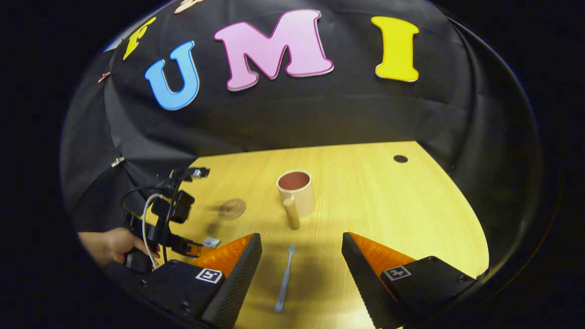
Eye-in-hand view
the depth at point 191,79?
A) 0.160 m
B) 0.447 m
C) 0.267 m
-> B) 0.447 m
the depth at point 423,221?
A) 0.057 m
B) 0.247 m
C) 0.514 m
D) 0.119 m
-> B) 0.247 m
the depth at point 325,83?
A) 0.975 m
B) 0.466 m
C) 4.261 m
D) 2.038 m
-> B) 0.466 m
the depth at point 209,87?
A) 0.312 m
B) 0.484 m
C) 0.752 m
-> B) 0.484 m
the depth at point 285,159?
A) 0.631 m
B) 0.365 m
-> A) 0.631 m
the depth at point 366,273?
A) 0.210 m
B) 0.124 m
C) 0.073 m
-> C) 0.073 m
